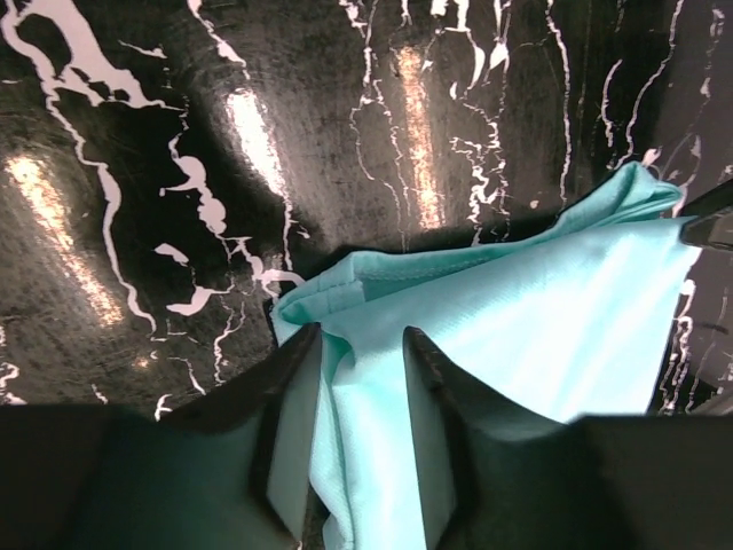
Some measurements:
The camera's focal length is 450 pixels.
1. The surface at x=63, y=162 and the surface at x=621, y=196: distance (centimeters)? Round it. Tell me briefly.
25 cm
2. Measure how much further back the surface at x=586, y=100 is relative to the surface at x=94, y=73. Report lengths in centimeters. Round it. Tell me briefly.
Around 8 cm, I think.
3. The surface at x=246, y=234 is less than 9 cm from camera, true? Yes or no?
No
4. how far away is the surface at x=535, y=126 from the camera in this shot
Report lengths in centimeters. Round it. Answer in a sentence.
Its depth is about 20 cm.
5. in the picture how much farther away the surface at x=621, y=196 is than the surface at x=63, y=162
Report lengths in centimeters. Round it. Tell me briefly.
Roughly 11 cm.
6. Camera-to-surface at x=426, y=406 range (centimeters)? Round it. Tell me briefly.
Somewhere near 10 cm.
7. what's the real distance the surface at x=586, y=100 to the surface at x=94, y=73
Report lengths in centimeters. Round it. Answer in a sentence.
It comes to 20 cm.
